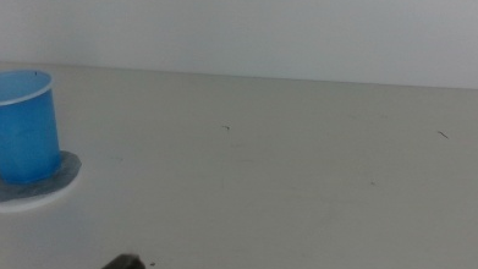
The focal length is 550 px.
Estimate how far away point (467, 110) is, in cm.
57.6
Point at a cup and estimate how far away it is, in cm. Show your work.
Pixel: (6, 97)
Opposite edges: (3, 73), (15, 183)
Size in pixels = √((15 − 3)² + (183 − 73)²) = 111 px
True size ≈ 8.8 cm
Depth = focal length × true size / size in pixels = 550 × 8.8 / 111 = 43.6 cm
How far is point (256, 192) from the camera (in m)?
0.441
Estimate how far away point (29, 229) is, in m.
0.394
